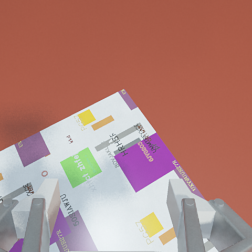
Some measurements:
Is point (88, 76) more than 0.15 m from where the picture was taken?
Answer: Yes
If I'm looking through this camera, how far away is point (136, 184)? A rough figure will do.
Answer: 0.26 m
Give me the depth of point (233, 110). A rough figure will do.
Answer: 0.31 m
Determine whether point (167, 123) is located at a distance greater than 0.2 m from the camera.
Answer: Yes
Is point (28, 103) at a shallower depth than point (171, 241)?
Answer: No
So is point (71, 137) further from the camera than 0.2 m, would you say?
Answer: Yes
What's the spatial distance between point (88, 76) and point (233, 110)? A rough figure will do.
Answer: 0.19 m
